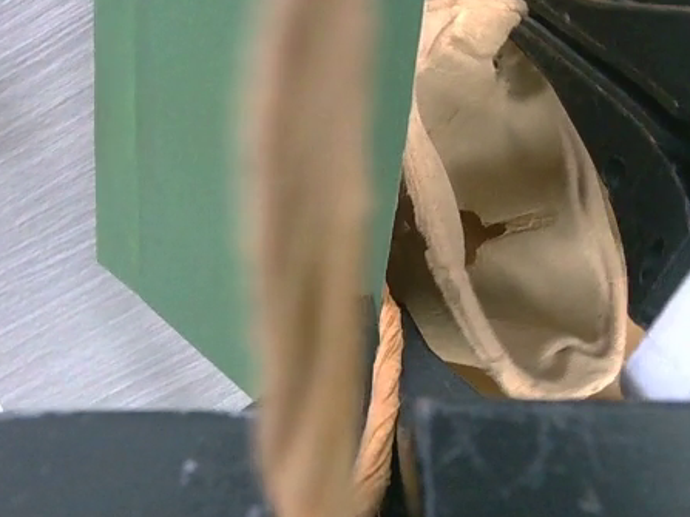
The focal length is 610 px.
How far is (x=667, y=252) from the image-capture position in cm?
9.7

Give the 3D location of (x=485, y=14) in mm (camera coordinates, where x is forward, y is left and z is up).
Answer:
(161, -38, 67)

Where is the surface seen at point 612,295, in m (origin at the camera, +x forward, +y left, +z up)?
(0.180, -0.081, -0.011)

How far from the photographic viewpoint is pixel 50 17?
0.421 meters

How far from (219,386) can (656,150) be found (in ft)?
1.296

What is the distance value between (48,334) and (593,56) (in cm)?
43.6

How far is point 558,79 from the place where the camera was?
0.149 metres

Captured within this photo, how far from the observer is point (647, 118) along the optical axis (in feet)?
0.386

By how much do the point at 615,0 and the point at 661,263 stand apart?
0.074 m

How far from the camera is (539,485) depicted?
0.031 meters

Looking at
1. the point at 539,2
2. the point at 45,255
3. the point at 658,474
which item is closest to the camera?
the point at 658,474

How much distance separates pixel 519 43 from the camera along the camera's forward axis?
0.165m

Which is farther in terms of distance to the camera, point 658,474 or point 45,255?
point 45,255

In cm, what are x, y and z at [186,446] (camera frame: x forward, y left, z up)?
(3.3, 0.8, -1.0)

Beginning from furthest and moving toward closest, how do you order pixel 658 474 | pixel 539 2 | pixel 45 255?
pixel 45 255 → pixel 539 2 → pixel 658 474

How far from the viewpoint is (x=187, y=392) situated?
0.460 metres

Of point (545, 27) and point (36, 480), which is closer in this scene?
point (36, 480)

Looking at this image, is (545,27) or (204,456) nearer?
(204,456)

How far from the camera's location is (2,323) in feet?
1.512

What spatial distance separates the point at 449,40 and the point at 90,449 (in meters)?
0.153

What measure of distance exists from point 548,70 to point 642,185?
0.172 feet

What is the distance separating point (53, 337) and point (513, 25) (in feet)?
1.354

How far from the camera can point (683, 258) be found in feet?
0.306
